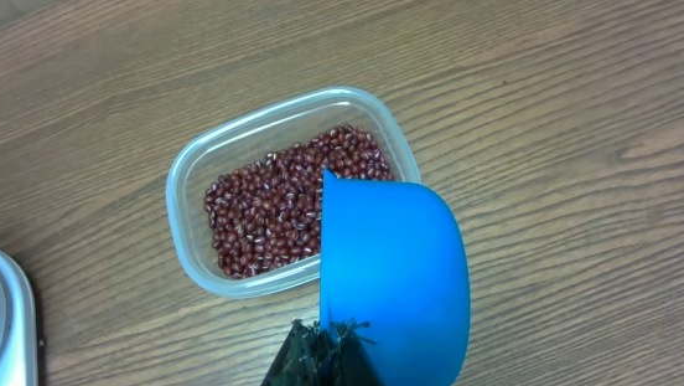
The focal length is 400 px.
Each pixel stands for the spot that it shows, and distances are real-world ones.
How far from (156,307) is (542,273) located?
28.9cm

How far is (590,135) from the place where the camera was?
318 mm

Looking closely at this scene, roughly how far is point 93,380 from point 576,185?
0.392 m

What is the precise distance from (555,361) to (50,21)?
564 mm

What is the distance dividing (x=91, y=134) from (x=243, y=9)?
0.189m

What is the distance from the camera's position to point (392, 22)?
37.5 cm

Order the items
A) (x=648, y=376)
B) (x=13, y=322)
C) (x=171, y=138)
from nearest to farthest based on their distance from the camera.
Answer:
(x=648, y=376), (x=13, y=322), (x=171, y=138)

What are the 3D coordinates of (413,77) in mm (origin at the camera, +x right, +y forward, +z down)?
(62, 353, -100)

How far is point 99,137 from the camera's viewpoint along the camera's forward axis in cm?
36.6

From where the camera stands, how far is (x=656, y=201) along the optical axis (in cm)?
29.6

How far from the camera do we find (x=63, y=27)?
418mm

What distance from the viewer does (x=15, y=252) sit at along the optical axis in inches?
13.20

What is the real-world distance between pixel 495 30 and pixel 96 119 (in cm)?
37.5

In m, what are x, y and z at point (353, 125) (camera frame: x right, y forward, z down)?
(0.008, 0.295, -0.049)

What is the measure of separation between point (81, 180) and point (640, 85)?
0.480 metres

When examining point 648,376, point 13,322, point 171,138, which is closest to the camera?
point 648,376

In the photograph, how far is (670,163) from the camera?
304 mm

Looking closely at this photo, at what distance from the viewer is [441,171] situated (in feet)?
1.052

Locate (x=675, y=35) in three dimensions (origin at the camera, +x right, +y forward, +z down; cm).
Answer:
(27.7, 34.0, -13.0)

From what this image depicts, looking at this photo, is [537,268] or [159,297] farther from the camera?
[159,297]

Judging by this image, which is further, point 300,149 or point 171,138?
point 171,138

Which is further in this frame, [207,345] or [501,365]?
[207,345]

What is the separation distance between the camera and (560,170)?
0.311 metres
